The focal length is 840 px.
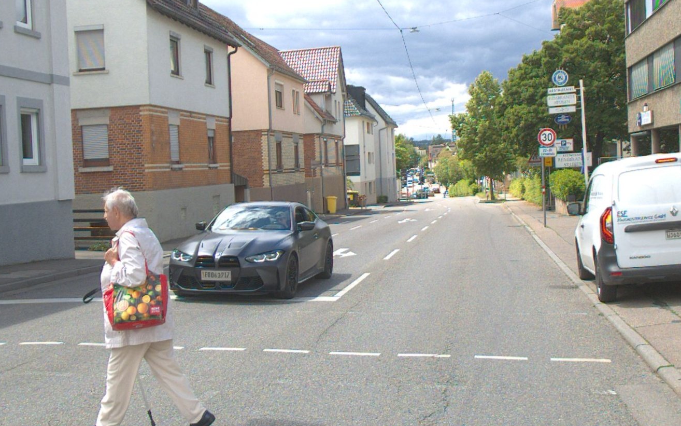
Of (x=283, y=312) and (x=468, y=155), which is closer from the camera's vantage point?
(x=283, y=312)

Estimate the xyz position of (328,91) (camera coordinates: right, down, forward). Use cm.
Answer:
(-79, -797, 5723)

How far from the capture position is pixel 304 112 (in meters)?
49.9

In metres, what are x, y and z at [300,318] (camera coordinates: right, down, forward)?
(-0.51, 1.26, 10.59)

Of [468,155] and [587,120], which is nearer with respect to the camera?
[587,120]

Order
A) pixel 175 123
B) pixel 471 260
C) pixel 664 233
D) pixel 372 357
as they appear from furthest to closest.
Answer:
pixel 175 123
pixel 471 260
pixel 664 233
pixel 372 357

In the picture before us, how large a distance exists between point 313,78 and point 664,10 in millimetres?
30847

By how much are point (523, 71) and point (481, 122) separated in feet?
93.2

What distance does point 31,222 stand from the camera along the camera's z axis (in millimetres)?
19397

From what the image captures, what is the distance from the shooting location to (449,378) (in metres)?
7.11

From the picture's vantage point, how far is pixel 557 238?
2373 cm

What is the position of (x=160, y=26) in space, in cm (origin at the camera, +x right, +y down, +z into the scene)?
(-603, -593, 2773)

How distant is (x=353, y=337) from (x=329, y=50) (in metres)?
53.4

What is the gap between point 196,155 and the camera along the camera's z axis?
3114 centimetres

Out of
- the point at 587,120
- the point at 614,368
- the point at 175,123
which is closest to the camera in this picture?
the point at 614,368

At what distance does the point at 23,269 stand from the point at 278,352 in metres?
11.5

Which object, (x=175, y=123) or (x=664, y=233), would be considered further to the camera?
(x=175, y=123)

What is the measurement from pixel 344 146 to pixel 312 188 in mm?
9020

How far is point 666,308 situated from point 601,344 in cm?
207

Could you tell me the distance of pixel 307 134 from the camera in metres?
55.0

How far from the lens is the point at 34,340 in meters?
9.34

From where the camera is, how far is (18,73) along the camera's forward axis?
62.4 ft

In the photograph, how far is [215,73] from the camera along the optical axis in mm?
33632
